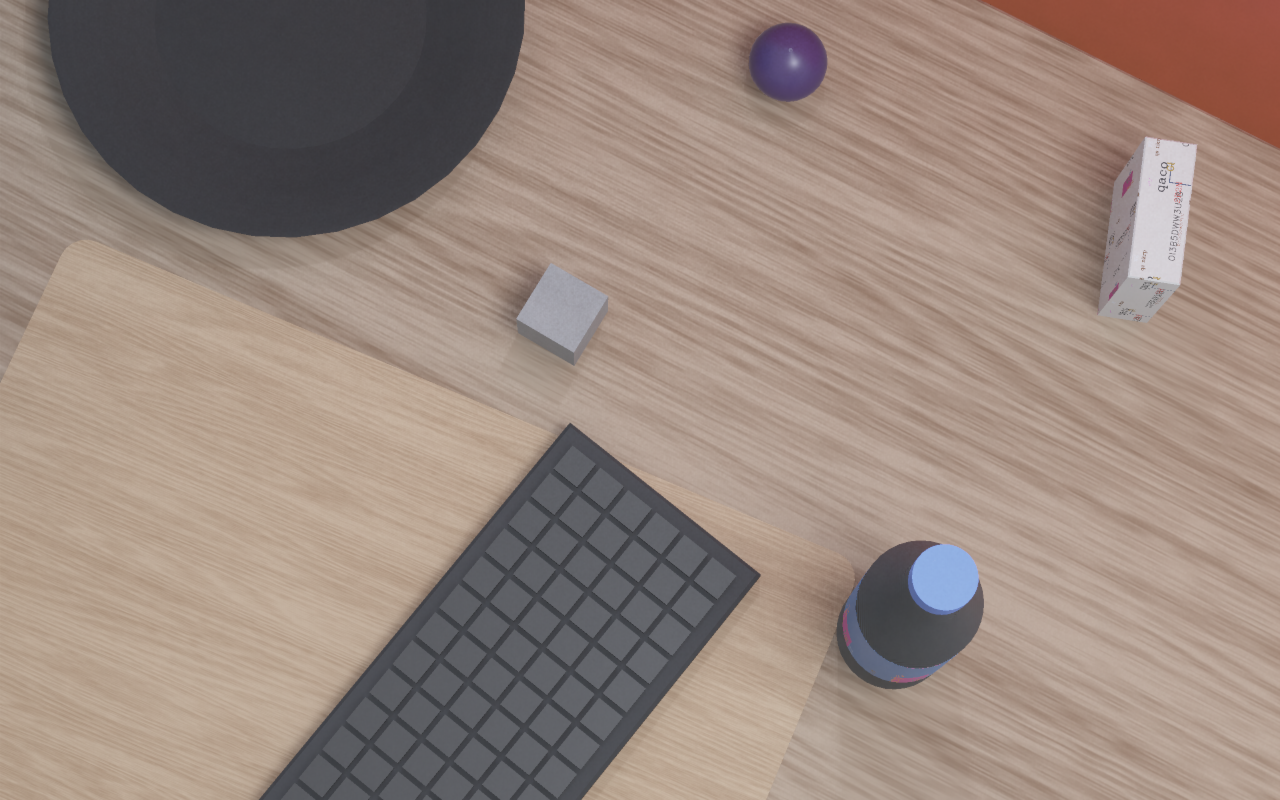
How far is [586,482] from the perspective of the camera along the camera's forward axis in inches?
59.27

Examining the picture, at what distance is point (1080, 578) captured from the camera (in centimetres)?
151.4

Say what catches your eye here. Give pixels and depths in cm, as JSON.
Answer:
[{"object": "bottle", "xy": [910, 614], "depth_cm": 132.4}, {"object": "cube", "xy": [562, 314], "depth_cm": 150.1}]

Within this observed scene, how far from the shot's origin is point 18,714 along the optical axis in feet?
4.894

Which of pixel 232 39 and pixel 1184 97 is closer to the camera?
pixel 232 39

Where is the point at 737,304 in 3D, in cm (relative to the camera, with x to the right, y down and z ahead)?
(5.3, -5.2, 154.0)

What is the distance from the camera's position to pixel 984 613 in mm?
1510

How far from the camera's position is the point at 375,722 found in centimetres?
147.7

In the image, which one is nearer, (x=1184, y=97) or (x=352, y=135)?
(x=352, y=135)

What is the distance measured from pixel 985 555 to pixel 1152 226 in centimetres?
19.8

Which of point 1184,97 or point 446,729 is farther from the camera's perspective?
point 1184,97

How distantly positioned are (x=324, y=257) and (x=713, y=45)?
244mm

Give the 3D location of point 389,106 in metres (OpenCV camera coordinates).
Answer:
(-0.137, -0.161, 1.554)

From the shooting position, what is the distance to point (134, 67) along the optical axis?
1551mm

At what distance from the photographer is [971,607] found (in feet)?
4.420

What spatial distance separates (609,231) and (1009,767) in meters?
0.359

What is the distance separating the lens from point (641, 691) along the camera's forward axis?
1.482m

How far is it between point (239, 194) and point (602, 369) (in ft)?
0.713
